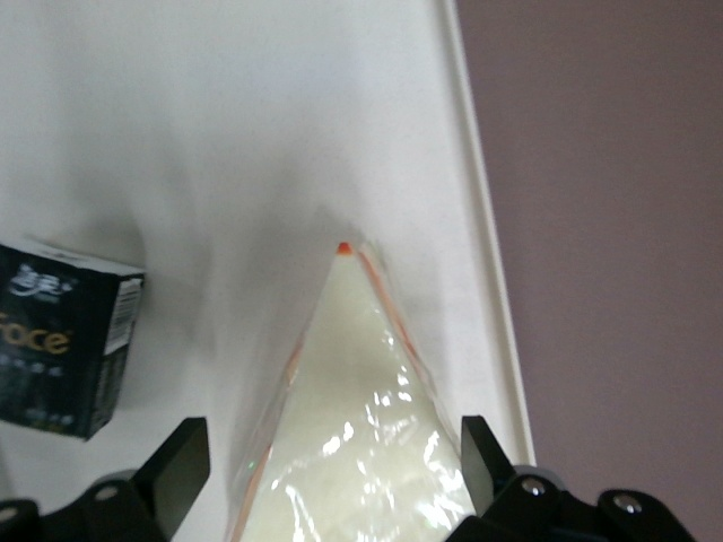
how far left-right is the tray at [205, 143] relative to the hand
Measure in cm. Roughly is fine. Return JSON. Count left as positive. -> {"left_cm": 6}
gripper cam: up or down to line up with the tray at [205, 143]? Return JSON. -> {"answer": "up"}
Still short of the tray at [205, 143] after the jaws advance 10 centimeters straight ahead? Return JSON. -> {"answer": false}
